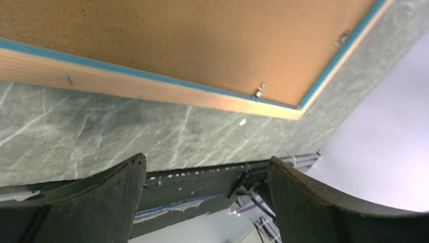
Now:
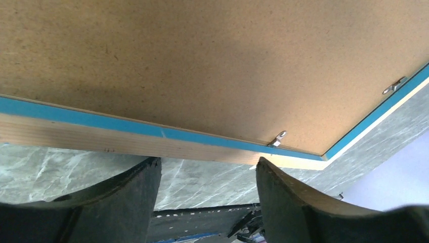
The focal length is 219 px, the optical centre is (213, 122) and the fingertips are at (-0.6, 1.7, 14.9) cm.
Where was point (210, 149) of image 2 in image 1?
[210, 96]
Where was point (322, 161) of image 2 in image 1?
[296, 110]
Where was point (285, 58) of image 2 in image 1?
[257, 17]
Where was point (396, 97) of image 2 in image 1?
[345, 49]
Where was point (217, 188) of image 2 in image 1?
[215, 144]
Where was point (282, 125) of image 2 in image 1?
[261, 77]
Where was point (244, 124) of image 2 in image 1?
[232, 76]
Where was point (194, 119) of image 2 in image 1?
[196, 71]
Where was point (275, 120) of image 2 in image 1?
[255, 73]
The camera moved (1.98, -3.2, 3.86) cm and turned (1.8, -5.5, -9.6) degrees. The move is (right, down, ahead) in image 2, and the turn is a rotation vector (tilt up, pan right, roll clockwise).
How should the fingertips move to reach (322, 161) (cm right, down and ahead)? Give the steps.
Same point in image 1: (296, 110)
Lens distortion: small
Without the rotation = (296, 110) rotated by (-1.8, 5.5, 9.6) degrees = (321, 133)
Disparity in y = 133 − 161 = -28 px
Pixels from centre = 133 − 122 = 11 px
Depth = (focal length × move down − pixels from centre × move ahead) / disparity = (219 × (-3.2) − 11 × 3.86) / (-28) = (-700.8 − 42.46) / (-28) = -743.26 / (-28) = 26.5 cm
Right of the camera = (x − centre x) × depth / focal length = (322 − 213) × 26.5 / 219 = 13.2 cm
Down from the camera = (y − centre y) × depth / focal length = (161 − 122) × 26.5 / 219 = 4.7 cm
From the fingertips = (right, down, depth) − fingertips = (13.2, 4.7, 26.5) − (-0.6, 1.7, 14.9) = (13.8, 3.0, 11.6) cm
Is that point where the fingertips would close? no
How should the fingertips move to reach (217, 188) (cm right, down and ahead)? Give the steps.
Same point in image 1: (215, 144)
Lens distortion: small
Without the rotation = (215, 144) rotated by (-1.8, 5.5, 9.6) degrees = (232, 153)
Disparity in y = 153 − 188 = -35 px
Pixels from centre = 153 − 122 = 31 px
Depth = (focal length × move down − pixels from centre × move ahead) / disparity = (219 × (-3.2) − 31 × 3.86) / (-35) = (-700.8 − 119.66) / (-35) = -820.46 / (-35) = 23.4 cm
Right of the camera = (x − centre x) × depth / focal length = (217 − 213) × 23.4 / 219 = 0.4 cm
Down from the camera = (y − centre y) × depth / focal length = (188 − 122) × 23.4 / 219 = 7.1 cm
From the fingertips = (right, down, depth) − fingertips = (0.4, 7.1, 23.4) − (-0.6, 1.7, 14.9) = (1.0, 5.4, 8.5) cm
Is that point where the fingertips would close? no
